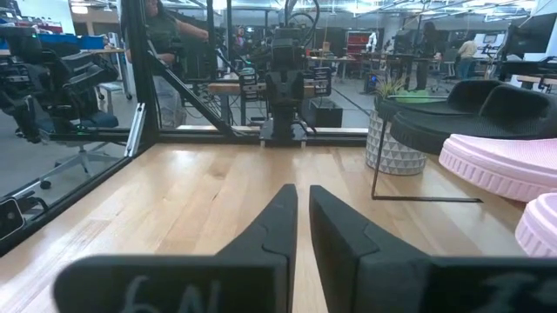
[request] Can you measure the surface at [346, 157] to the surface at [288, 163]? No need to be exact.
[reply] In the real scene, the surface at [346, 157] and the surface at [288, 163] are separated by 145 millimeters, point to point.
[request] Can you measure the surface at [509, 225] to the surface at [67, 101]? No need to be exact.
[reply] In the real scene, the surface at [509, 225] and the surface at [67, 101] are separated by 977 millimeters, point to point.
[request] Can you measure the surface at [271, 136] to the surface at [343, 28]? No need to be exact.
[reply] In the real scene, the surface at [271, 136] and the surface at [343, 28] are separated by 4263 millimeters, point to point.
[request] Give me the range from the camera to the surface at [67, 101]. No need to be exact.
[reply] The camera sees the surface at [67, 101] at a depth of 729 millimeters.
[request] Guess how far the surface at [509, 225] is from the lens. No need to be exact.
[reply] Looking through the camera, the surface at [509, 225] is about 424 millimeters away.
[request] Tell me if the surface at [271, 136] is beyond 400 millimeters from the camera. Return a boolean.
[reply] true
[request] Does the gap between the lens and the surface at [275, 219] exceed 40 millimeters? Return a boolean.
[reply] true
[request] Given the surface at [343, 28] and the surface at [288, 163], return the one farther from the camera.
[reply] Of the surface at [343, 28] and the surface at [288, 163], the camera is farther from the surface at [343, 28].
